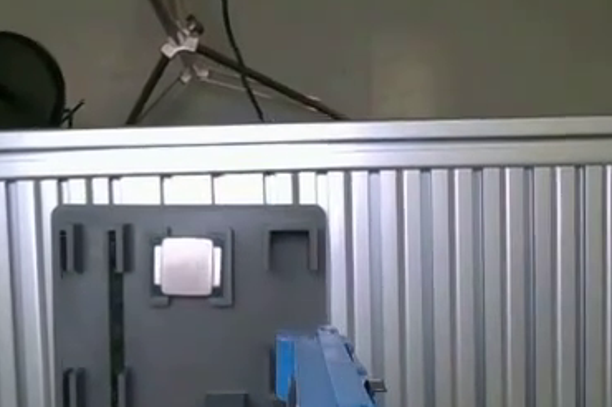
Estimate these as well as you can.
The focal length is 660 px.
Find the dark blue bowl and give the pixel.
I don't see the dark blue bowl anywhere in the frame.
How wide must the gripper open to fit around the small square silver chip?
Around 0.051 meters, I'd say.
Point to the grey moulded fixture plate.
(186,363)
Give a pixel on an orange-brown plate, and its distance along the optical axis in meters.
The camera can't see the orange-brown plate from here.
